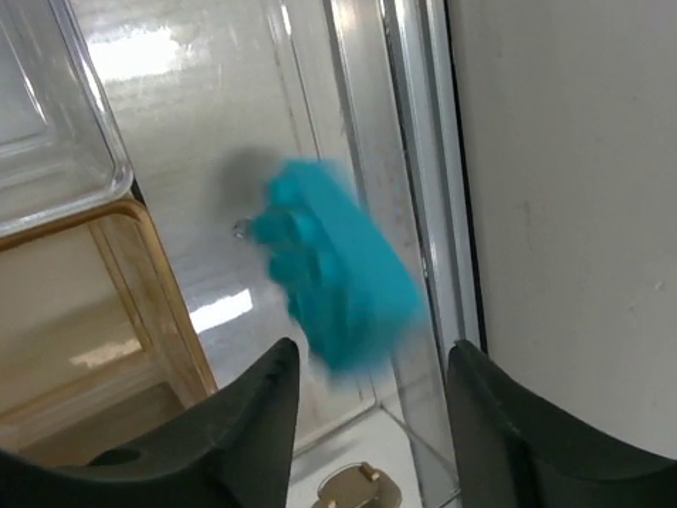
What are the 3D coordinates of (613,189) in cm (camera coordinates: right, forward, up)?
(11.9, 23.3, 2.8)

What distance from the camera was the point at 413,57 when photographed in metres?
0.250

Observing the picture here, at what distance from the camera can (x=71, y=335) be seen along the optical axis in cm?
18.9

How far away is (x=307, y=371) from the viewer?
0.241 metres

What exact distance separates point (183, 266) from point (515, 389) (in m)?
0.135

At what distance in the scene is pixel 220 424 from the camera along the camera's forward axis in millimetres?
88

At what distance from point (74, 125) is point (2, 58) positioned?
0.079 ft

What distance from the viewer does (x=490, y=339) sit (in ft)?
1.153

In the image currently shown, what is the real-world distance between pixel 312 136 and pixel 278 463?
13.3 cm

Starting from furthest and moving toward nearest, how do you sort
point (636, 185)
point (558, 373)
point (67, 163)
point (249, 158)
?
1. point (558, 373)
2. point (636, 185)
3. point (249, 158)
4. point (67, 163)

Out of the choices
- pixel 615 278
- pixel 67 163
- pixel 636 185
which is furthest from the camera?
pixel 615 278

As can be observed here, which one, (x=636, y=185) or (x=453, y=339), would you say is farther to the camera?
(x=453, y=339)

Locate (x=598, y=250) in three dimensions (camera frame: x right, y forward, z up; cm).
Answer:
(12.1, 25.1, 0.2)

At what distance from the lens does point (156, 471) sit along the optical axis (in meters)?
0.066

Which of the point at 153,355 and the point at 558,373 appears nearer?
the point at 153,355

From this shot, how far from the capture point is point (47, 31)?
0.537ft

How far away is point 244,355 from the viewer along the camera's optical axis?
224mm

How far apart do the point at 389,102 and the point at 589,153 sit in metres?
0.092

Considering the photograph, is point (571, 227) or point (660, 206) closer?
point (660, 206)

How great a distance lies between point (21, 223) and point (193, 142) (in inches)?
3.20

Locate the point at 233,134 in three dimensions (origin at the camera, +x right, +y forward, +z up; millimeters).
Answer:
(-36, 198, 42)

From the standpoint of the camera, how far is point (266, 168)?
20.7 cm

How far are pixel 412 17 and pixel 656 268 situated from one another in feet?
0.497
